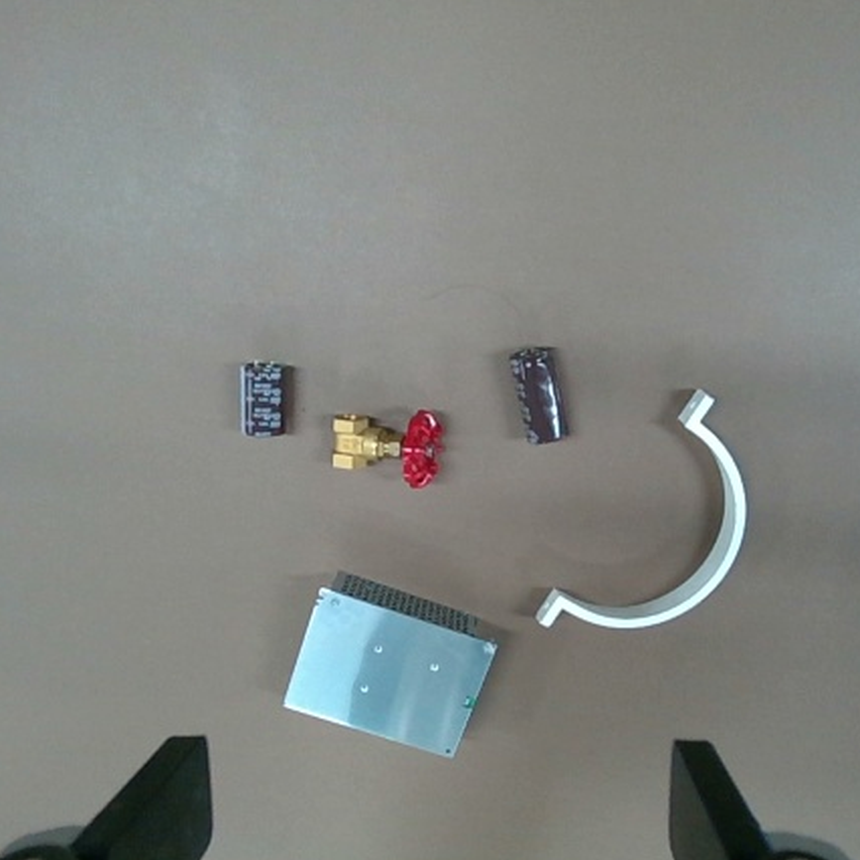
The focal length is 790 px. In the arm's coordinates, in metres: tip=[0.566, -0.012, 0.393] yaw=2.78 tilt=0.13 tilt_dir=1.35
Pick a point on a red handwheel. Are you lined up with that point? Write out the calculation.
Red handwheel: pixel (422, 447)
Spot straight below the gripper: (463, 451)
Offset right in the picture ≈ -0.025 m
Offset up in the picture ≈ 0.011 m
Picture right, in the arm's axes = (cos(yaw), sin(yaw)) = (cos(2.78), sin(2.78)) = (-0.935, 0.354)
Picture up, in the arm's axes = (-sin(yaw), cos(yaw)) = (-0.354, -0.935)
Move = offset right × picture right + offset up × picture up = -0.025 × (-0.935, 0.354) + 0.011 × (-0.354, -0.935) = (0.019, -0.019) m
Target = tip + move = (0.566, -0.012) + (0.019, -0.019) = (0.585, -0.031) m
Distance to move = √(0.019² + (-0.019)²) = 0.027 m
Lined up (within 0.02 m)? 0.027 ≥ 0.02, so no
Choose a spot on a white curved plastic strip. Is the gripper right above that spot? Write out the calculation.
White curved plastic strip: pixel (647, 614)
Spot straight below the gripper: (463, 451)
Offset right in the picture ≈ 0.129 m
Offset up in the picture ≈ -0.118 m
Picture right, in the arm's axes = (cos(yaw), sin(yaw)) = (cos(2.78), sin(2.78)) = (-0.935, 0.354)
Picture up, in the arm's axes = (-sin(yaw), cos(yaw)) = (-0.354, -0.935)
Move = offset right × picture right + offset up × picture up = 0.129 × (-0.935, 0.354) + (-0.118) × (-0.354, -0.935) = (-0.079, 0.156) m
Target = tip + move = (0.566, -0.012) + (-0.079, 0.156) = (0.487, 0.144) m
Distance to move = √((-0.079)² + 0.156²) = 0.175 m
Lined up (within 0.02 m)? 0.175 ≥ 0.02, so no
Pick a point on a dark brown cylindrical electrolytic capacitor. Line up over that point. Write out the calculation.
Dark brown cylindrical electrolytic capacitor: pixel (544, 408)
Spot straight below the gripper: (463, 451)
Offset right in the picture ≈ 0.055 m
Offset up in the picture ≈ 0.033 m
Picture right, in the arm's axes = (cos(yaw), sin(yaw)) = (cos(2.78), sin(2.78)) = (-0.935, 0.354)
Picture up, in the arm's axes = (-sin(yaw), cos(yaw)) = (-0.354, -0.935)
Move = offset right × picture right + offset up × picture up = 0.055 × (-0.935, 0.354) + 0.033 × (-0.354, -0.935) = (-0.063, -0.011) m
Target = tip + move = (0.566, -0.012) + (-0.063, -0.011) = (0.503, -0.023) m
Distance to move = √((-0.063)² + (-0.011)²) = 0.064 m
Lined up to begin with (within 0.02 m)? 0.064 ≥ 0.02, so no
